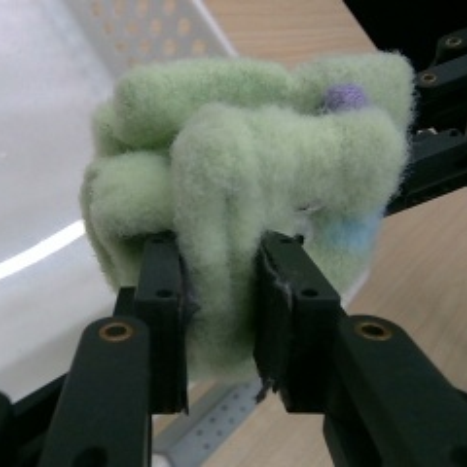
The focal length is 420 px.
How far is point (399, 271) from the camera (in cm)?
36.1
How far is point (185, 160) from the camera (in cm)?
8.4
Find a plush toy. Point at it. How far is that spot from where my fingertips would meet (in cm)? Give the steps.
Where the fingertips would meet: pixel (220, 261), depth ~ 11.4 cm
Plush toy: pixel (250, 146), depth ~ 8.5 cm
Forward = object depth - fingertip depth = 8.5 - 11.4 = -2.9 cm
Right of the fingertips ~ 0.3 cm
Down from the fingertips ~ -2.5 cm
Distance = sqrt(forward**2 + right**2 + down**2) = sqrt((-2.9)**2 + 0.3**2 + (-2.5)**2) = 3.8 cm
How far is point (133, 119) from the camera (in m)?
0.10
